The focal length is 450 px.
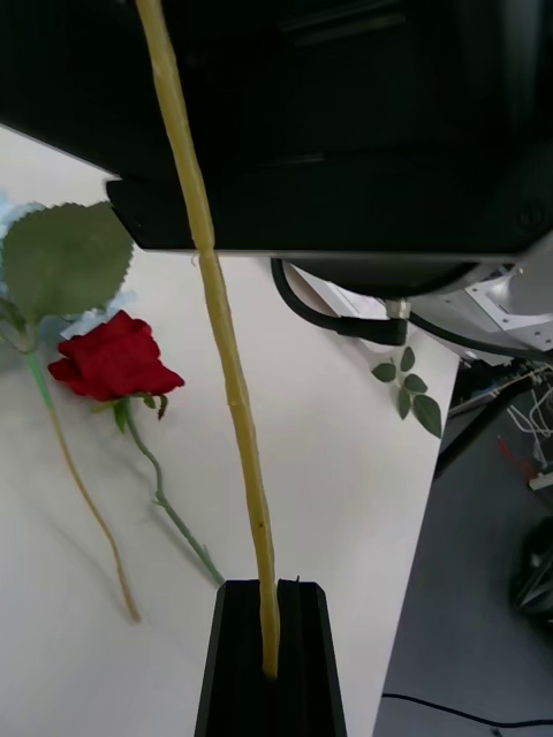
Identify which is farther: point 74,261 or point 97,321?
point 97,321

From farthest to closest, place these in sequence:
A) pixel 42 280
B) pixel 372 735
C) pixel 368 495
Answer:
1. pixel 368 495
2. pixel 372 735
3. pixel 42 280

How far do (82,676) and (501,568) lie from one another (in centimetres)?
216.7

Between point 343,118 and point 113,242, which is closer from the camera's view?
point 343,118

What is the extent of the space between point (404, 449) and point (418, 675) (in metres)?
1.217

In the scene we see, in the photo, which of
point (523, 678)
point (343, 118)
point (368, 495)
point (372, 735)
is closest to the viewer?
point (343, 118)

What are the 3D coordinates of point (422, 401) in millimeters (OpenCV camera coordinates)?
(228, 50, 694)

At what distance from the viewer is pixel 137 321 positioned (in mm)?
337

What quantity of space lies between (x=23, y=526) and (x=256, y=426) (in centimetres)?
22.9

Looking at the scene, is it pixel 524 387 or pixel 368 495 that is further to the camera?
pixel 524 387

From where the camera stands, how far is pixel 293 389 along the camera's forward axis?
53.3 centimetres

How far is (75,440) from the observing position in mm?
344

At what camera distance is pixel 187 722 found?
295mm

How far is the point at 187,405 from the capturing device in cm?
42.7

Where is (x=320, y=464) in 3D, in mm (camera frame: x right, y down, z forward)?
(52, 106, 498)

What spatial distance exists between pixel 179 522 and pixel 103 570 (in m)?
0.068

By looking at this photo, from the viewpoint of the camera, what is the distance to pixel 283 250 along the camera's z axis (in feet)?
0.320

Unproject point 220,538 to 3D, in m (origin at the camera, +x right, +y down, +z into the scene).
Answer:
(-0.045, 0.142, 0.378)

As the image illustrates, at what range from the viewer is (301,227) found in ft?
0.304

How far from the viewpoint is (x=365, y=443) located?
566 mm

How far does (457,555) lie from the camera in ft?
6.047

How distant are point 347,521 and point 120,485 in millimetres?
247

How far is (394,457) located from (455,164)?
0.552 metres
